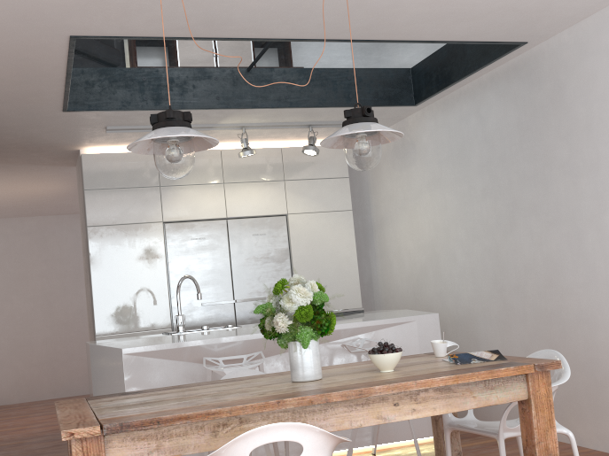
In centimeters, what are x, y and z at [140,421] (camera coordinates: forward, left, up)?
(257, 54, -63)

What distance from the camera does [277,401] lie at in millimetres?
2725

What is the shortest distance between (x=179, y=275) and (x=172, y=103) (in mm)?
1725

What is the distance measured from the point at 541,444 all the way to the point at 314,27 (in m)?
2.41

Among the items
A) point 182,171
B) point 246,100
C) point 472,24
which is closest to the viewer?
point 182,171

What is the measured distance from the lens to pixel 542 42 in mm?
4912

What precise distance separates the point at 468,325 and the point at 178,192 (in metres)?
2.71

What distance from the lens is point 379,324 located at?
523 centimetres

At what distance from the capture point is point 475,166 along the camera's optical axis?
18.8ft

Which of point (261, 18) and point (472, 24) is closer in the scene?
point (261, 18)

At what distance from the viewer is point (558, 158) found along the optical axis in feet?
15.9

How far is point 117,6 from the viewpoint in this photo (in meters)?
3.68

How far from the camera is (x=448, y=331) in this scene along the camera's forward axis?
6.28 meters

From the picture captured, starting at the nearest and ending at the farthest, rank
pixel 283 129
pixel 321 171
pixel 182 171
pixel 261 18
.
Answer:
1. pixel 182 171
2. pixel 261 18
3. pixel 283 129
4. pixel 321 171

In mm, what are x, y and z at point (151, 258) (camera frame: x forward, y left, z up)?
(6705, 1308, -258)

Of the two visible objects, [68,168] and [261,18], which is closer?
[261,18]

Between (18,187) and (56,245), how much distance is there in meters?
2.66

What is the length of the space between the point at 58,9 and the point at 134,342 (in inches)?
86.9

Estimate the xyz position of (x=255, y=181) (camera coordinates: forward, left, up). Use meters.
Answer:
(7.08, 0.44, 0.42)

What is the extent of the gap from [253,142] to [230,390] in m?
4.27

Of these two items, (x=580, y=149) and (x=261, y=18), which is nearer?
(x=261, y=18)

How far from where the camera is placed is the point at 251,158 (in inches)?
279

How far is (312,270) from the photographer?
7153mm
